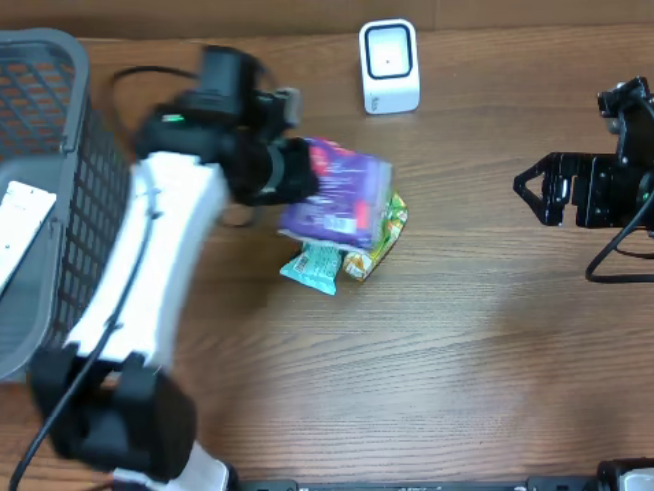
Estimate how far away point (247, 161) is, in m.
0.617
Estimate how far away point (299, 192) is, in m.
0.669
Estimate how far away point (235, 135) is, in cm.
54.0
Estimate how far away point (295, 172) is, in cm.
67.2
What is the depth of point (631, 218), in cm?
54.9
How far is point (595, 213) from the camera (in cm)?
56.1
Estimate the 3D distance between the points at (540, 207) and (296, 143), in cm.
26.4
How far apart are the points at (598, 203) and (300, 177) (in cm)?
29.8
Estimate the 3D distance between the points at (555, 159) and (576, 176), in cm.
2.6
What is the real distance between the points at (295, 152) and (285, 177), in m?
0.028
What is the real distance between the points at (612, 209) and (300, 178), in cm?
31.0
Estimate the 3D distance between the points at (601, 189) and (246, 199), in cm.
36.8
